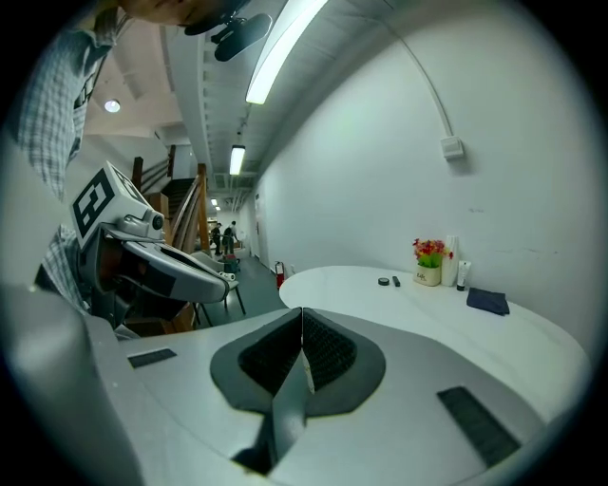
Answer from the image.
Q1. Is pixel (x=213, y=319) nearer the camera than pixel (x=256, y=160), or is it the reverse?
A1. pixel (x=213, y=319)

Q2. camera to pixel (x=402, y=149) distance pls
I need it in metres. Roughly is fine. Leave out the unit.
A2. 0.6

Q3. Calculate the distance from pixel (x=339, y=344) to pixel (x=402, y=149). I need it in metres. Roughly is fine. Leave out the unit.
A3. 0.9

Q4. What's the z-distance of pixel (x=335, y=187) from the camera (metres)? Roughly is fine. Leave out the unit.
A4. 1.1

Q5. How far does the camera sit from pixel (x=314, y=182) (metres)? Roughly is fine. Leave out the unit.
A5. 1.4

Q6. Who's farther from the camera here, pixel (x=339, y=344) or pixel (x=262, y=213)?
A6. pixel (x=262, y=213)

